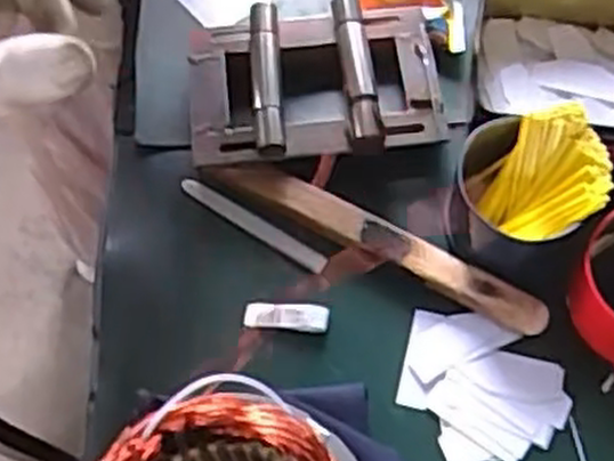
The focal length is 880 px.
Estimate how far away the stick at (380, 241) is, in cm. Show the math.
Endpoints: (217, 168), (547, 328)
True size ≈ 27.2 cm
Size in pixels = sqrt((547 - 217)^2 + (328 - 168)^2) = 367 px
Distance from the camera = focal length * true size / size in pixels = 880 * 27.2 / 367 = 65.2 cm
